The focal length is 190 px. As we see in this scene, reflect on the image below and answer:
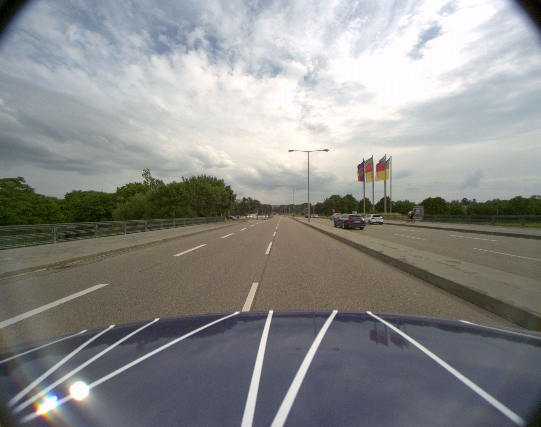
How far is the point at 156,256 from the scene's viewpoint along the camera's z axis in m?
8.21

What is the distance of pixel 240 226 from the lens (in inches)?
1060

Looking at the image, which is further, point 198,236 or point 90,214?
point 90,214

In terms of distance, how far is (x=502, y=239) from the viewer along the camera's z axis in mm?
12290

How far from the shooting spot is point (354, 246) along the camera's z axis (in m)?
7.88

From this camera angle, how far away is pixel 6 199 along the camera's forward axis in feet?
114

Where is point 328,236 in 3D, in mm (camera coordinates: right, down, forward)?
(3669, 1323, 12262)

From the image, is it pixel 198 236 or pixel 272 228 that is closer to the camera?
pixel 198 236

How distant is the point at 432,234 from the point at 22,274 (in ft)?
72.1

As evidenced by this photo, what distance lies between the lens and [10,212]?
114ft

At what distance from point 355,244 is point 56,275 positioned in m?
10.6

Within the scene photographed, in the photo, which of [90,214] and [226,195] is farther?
[90,214]

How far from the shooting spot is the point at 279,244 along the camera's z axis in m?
10.3

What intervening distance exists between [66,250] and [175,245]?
4711mm

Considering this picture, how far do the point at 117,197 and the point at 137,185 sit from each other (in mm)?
7679

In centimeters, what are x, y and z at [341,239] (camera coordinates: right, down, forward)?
(364, 126, 990)

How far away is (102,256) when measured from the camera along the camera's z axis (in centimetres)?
803

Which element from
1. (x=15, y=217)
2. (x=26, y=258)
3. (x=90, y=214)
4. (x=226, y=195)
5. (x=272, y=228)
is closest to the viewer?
(x=26, y=258)

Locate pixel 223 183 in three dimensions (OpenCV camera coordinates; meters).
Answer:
(-9.40, -6.20, 37.19)

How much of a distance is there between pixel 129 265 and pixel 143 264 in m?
0.47

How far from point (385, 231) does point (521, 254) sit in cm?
999

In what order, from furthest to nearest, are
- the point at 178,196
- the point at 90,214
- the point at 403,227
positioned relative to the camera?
the point at 90,214 → the point at 178,196 → the point at 403,227

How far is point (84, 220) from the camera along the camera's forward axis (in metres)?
54.4
